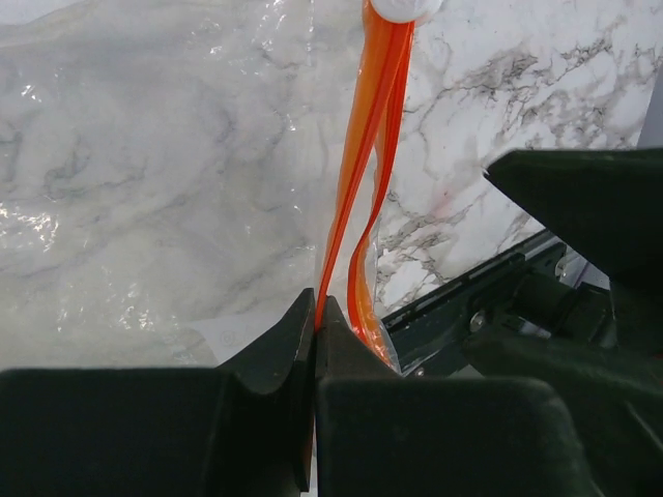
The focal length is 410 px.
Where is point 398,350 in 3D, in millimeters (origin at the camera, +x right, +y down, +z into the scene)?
(69, 104, 437)

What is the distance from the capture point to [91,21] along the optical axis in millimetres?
184

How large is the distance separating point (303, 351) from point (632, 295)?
14.8cm

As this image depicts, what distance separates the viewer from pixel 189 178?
9.35 inches

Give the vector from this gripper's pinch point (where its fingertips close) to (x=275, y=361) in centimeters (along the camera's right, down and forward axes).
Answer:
(-0.6, 0.3, -6.6)

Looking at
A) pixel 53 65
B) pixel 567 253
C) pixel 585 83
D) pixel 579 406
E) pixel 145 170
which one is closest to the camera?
pixel 579 406

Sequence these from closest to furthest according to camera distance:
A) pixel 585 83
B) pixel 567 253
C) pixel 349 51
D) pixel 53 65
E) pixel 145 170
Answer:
pixel 53 65 → pixel 145 170 → pixel 349 51 → pixel 585 83 → pixel 567 253

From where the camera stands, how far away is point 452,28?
308mm

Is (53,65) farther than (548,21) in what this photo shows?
No

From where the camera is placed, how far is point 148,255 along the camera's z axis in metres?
0.241

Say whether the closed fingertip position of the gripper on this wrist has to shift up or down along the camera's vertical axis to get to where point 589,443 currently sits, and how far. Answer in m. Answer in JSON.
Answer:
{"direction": "down", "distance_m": 0.031}

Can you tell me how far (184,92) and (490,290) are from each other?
40.3 centimetres

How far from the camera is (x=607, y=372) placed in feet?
0.296

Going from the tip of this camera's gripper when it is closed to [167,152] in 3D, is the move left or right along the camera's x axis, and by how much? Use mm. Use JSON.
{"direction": "left", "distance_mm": 87}

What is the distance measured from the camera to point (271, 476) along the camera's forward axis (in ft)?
0.211

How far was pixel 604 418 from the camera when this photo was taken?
9.7 centimetres

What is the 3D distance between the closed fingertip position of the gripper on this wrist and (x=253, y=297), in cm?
15.7

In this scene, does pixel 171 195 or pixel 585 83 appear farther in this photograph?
pixel 585 83

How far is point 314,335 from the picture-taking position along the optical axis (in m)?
0.102

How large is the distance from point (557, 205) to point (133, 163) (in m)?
0.207

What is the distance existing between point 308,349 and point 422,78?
27.9 cm

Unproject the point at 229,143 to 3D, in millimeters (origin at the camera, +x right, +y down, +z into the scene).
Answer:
(-63, -66, 243)

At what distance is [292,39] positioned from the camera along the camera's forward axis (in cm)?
24.1

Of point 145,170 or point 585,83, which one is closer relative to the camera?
point 145,170

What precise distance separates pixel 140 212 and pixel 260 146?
8.2 centimetres

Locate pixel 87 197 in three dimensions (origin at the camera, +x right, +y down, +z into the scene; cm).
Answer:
(-12.9, -2.9, 21.0)

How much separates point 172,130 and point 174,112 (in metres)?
0.010
